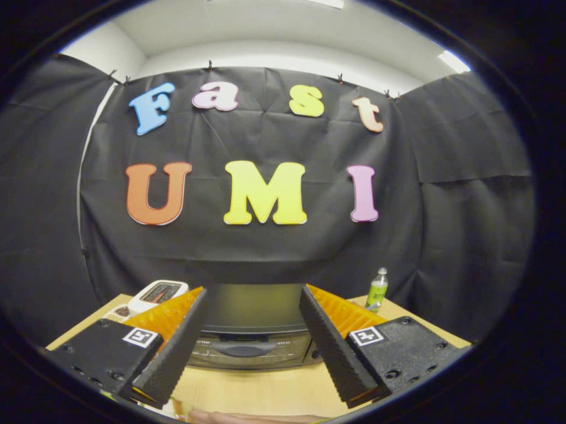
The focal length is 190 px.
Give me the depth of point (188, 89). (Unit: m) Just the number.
0.77
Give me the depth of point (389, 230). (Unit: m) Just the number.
0.89
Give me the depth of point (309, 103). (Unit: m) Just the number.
0.91
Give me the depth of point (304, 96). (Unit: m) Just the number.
0.91
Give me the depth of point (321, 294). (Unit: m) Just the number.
0.13
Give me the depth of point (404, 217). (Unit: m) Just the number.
0.92
